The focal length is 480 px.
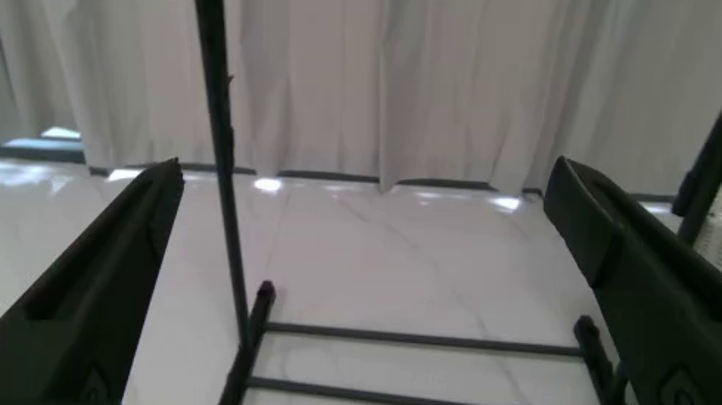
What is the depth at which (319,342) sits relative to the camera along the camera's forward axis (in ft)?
3.383

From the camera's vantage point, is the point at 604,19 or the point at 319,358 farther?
the point at 604,19

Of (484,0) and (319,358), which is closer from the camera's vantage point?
(319,358)

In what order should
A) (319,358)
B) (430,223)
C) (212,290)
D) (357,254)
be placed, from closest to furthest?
(319,358) < (212,290) < (357,254) < (430,223)

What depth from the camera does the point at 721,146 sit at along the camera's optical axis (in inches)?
26.33

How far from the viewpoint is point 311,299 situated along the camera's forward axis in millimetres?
1150

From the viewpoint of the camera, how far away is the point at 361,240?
1353 millimetres

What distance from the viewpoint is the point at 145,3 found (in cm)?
131.7

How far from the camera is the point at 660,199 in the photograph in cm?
162.4

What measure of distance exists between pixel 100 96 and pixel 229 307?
813mm

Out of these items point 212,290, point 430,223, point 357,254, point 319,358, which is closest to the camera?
point 319,358

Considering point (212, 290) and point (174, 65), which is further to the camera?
point (174, 65)

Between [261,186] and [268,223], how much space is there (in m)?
0.199

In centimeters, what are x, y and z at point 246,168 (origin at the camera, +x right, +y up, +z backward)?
(-38.2, 11.3, -157.5)

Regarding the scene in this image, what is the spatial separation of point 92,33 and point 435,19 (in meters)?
0.991

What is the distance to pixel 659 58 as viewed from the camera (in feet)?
4.564

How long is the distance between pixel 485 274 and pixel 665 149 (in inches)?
30.39

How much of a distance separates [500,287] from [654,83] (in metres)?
0.784

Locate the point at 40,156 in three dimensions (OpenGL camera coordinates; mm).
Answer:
(-1096, 155, -1545)

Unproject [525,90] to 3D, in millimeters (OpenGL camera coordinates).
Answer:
(490, 335, -1449)

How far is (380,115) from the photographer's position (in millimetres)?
1443

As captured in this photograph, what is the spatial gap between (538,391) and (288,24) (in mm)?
1126

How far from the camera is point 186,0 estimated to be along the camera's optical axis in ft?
4.238
